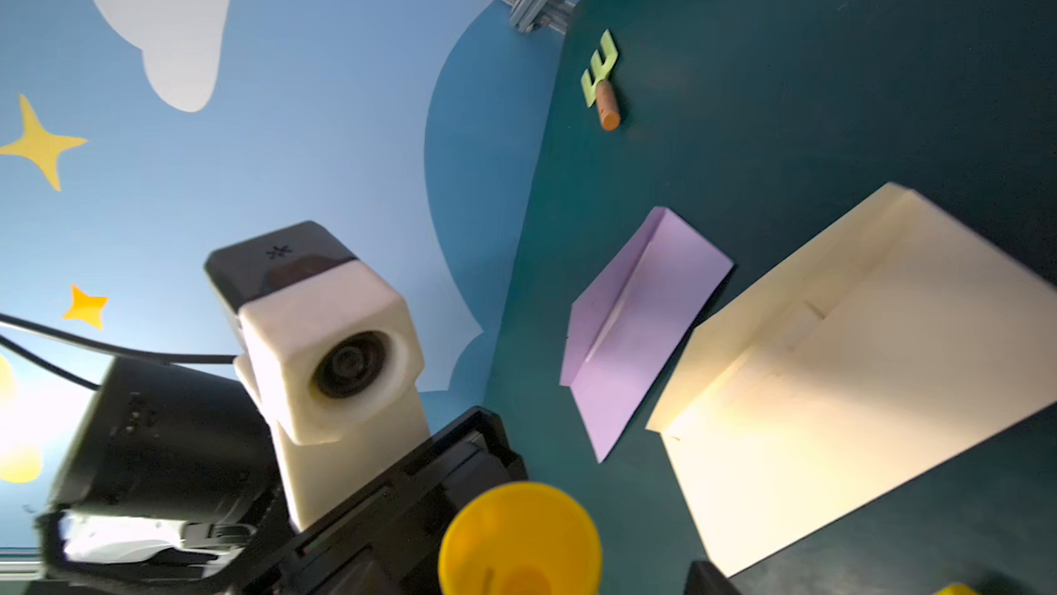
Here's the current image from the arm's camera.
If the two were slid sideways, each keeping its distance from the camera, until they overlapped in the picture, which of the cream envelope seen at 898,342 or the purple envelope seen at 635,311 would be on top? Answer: The cream envelope
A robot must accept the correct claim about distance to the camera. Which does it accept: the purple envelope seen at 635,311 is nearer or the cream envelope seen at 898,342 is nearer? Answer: The cream envelope is nearer
